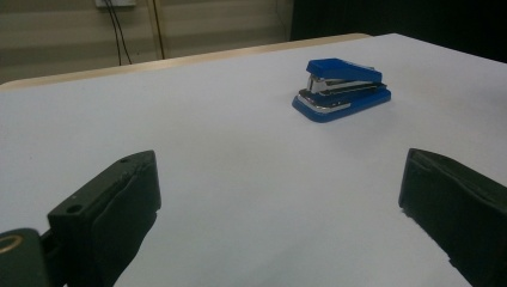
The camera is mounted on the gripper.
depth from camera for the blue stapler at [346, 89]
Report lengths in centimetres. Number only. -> 31.2
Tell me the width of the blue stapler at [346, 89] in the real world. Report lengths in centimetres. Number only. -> 6.9
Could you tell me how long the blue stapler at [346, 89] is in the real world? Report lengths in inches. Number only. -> 4.4
